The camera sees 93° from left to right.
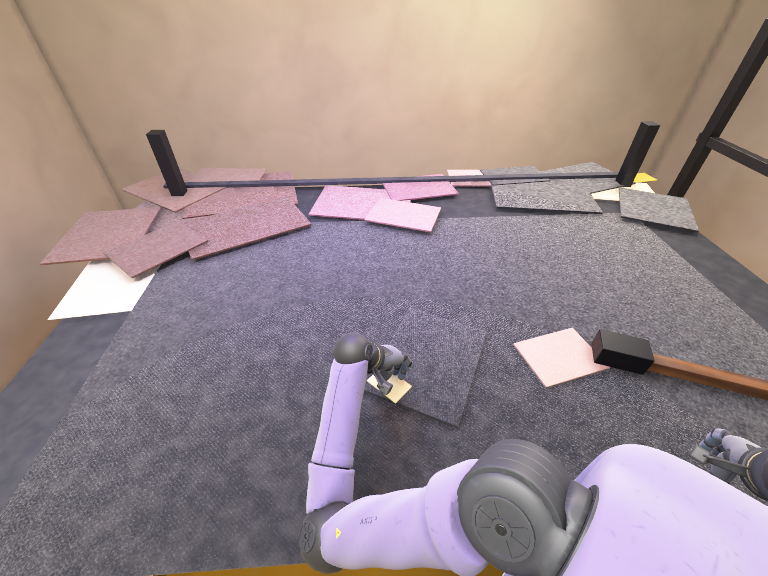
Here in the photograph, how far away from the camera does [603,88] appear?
93.42 inches

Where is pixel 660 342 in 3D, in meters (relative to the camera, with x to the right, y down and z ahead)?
(0.788, 0.155, 1.037)

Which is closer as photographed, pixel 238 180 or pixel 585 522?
pixel 585 522

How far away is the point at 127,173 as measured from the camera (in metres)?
2.536

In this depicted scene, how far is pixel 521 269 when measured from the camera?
4.226 ft

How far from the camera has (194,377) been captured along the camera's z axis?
94.3cm

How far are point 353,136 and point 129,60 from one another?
134.9 cm

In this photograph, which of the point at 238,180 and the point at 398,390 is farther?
the point at 238,180

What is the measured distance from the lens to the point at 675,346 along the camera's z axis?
1.027 meters

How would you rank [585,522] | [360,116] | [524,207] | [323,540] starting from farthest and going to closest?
[360,116], [524,207], [323,540], [585,522]

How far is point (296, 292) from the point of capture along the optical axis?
1192 millimetres

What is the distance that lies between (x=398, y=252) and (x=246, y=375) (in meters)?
0.687

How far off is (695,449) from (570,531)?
0.289 meters

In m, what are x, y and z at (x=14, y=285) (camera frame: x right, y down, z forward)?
(-1.875, -0.013, 1.846)

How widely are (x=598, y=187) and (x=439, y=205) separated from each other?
0.790 meters

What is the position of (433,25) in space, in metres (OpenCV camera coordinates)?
(0.285, -1.509, 2.092)

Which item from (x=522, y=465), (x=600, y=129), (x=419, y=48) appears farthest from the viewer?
(x=600, y=129)

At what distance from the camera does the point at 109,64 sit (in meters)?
2.114

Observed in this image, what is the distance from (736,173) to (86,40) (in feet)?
12.538

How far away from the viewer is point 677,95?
243.2cm

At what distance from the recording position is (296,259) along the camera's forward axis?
132.8 cm

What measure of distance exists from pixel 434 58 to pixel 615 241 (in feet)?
5.101

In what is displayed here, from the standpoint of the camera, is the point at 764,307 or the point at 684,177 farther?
the point at 684,177
